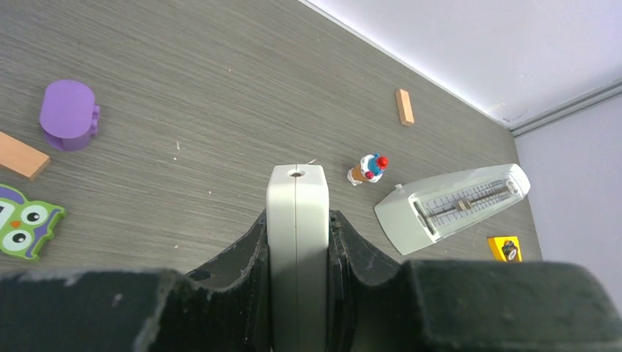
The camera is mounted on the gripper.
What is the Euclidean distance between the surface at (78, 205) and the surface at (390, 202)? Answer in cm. ~39.6 cm
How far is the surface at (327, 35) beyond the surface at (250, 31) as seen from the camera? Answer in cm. ~10.3 cm
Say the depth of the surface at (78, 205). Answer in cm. ~30.4 cm
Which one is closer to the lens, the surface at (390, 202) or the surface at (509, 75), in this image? The surface at (390, 202)
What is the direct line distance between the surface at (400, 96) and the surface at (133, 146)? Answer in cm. ~50.0 cm
